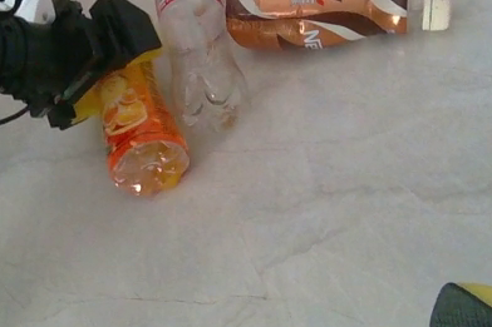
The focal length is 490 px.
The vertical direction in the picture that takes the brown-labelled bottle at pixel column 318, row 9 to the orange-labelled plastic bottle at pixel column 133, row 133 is down.
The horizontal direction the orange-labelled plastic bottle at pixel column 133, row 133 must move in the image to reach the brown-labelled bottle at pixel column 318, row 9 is right.
